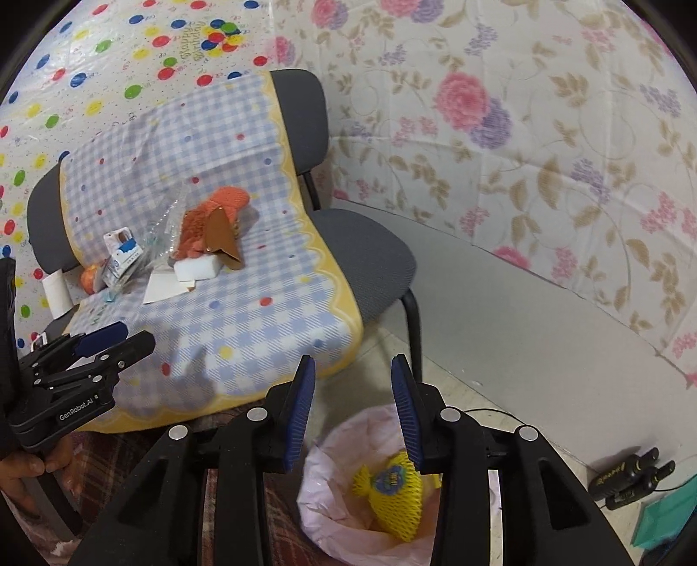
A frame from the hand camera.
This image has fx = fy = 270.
Measured from the camera, the point at (418,388) is 4 in away.
Of the point at (382,503) and the point at (224,192), the one sitting further away is the point at (224,192).
The distance from the camera to the point at (384,450) comes out to 17 in.
The point at (304,495) lies at roughly 11 in from the camera.
